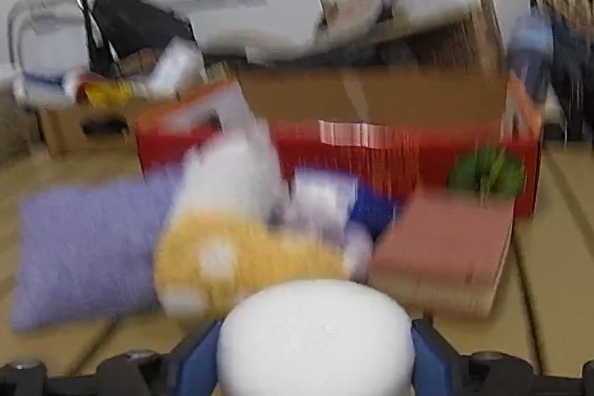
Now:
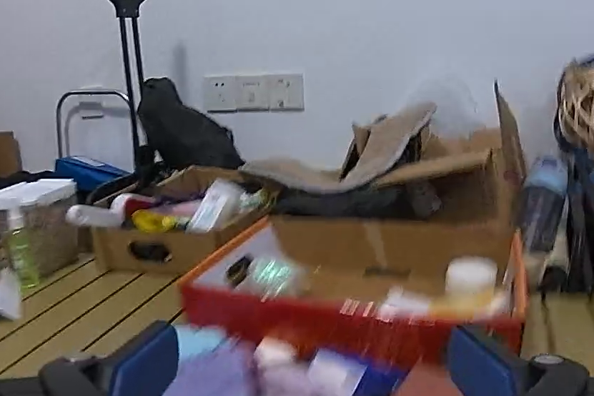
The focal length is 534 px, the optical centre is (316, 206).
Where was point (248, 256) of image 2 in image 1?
[213, 112]
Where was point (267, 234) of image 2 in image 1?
[234, 94]
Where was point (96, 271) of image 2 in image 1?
[48, 157]
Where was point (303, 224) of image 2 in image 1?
[273, 84]
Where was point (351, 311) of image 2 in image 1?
[334, 140]
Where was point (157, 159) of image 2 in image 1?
[112, 54]
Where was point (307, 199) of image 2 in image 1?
[275, 66]
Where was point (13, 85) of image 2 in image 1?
out of view
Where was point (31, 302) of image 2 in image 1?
out of view
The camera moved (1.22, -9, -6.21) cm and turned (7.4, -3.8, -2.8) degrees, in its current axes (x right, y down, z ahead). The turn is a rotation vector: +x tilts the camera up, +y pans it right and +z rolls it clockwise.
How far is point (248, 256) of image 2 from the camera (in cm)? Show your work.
Same point in image 1: (213, 112)
Lens distortion: small
Corrected for the turn = (213, 112) rotated by (-7.4, 3.8, 2.8) degrees = (253, 179)
Parallax in y = 179 - 256 = -77 px
Pixels from centre = 179 - 206 = -27 px
Depth = (focal length · move down - pixels from centre · move ahead) / parallax = (534 · (-9) - (-27) · (-6.21)) / (-77) = (-4806 - 167.67) / (-77) = -4973.67 / (-77) = 64.6 cm
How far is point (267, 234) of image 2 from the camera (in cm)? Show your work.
Same point in image 1: (234, 94)
Lens distortion: small
Corrected for the turn = (234, 94) rotated by (-7.4, 3.8, 2.8) degrees = (275, 162)
Parallax in y = 162 - 234 = -72 px
Pixels from centre = 162 - 206 = -44 px
Depth = (focal length · move down - pixels from centre · move ahead) / parallax = (534 · (-9) - (-44) · (-6.21)) / (-72) = (-4806 - 273.24) / (-72) = -5079.24 / (-72) = 70.5 cm
